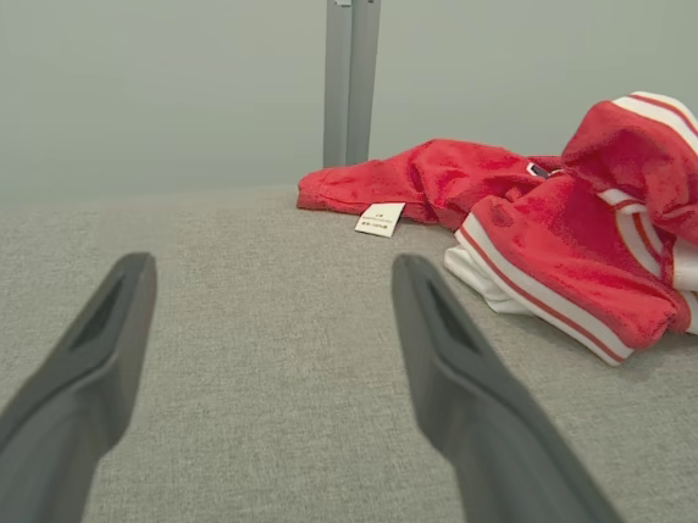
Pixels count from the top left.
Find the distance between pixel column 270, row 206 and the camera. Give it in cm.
around 45.3cm
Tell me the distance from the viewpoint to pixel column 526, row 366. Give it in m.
around 0.305m
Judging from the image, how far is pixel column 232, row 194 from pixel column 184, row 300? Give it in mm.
around 164mm
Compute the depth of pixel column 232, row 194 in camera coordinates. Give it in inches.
around 18.8in
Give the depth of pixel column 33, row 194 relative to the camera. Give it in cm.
around 74.5cm
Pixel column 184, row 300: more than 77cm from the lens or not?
no
